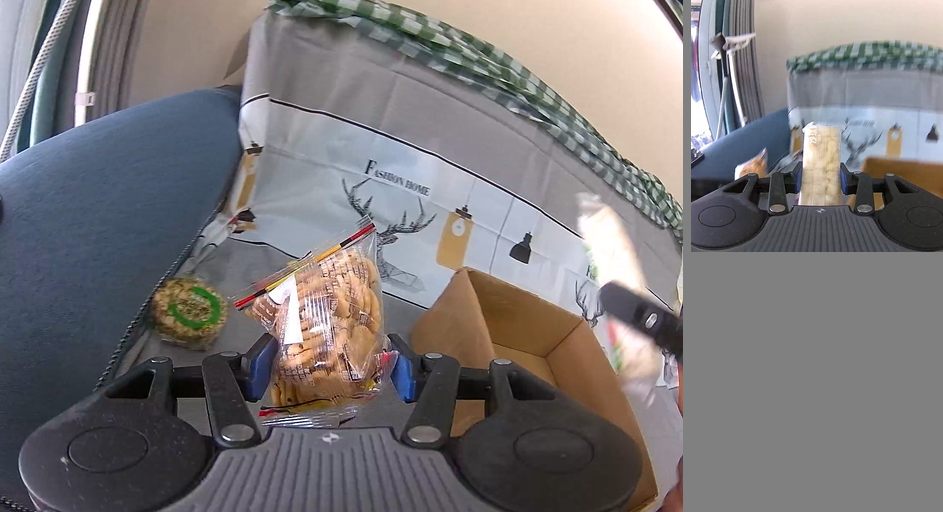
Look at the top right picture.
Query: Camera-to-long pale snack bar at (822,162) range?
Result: Approx. 129 millimeters
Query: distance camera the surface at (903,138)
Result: Approx. 513 millimeters
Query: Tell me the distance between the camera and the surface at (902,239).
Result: Approx. 33 millimeters
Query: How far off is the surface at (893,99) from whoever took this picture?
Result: Approx. 534 millimeters
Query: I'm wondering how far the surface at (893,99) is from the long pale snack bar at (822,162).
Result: Approx. 524 millimeters
